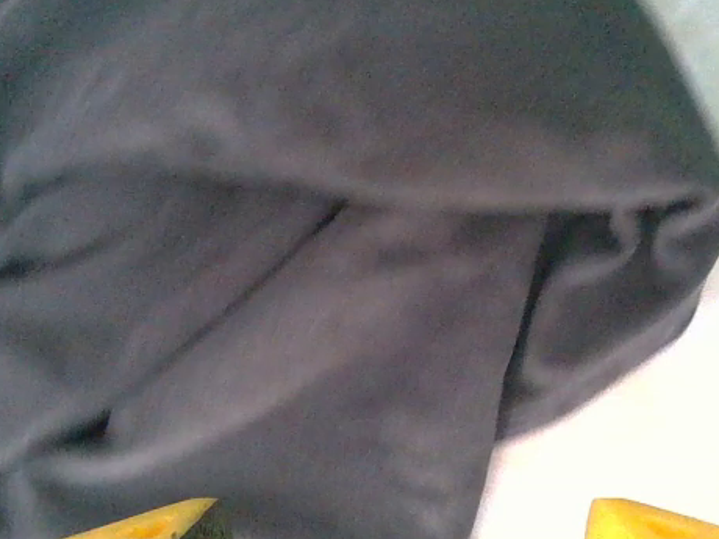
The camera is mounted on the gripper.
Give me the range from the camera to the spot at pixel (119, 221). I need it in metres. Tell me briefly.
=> Estimated at 0.213 m.
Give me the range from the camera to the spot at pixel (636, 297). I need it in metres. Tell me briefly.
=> Estimated at 0.169 m.
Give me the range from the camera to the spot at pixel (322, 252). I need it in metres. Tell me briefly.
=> Estimated at 0.193 m.
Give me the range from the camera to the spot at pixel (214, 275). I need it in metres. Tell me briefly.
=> Estimated at 0.202 m.
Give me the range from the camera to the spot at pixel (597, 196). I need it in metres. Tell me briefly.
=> Estimated at 0.158 m.
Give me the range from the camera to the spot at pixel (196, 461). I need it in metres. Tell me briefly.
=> Estimated at 0.202 m.
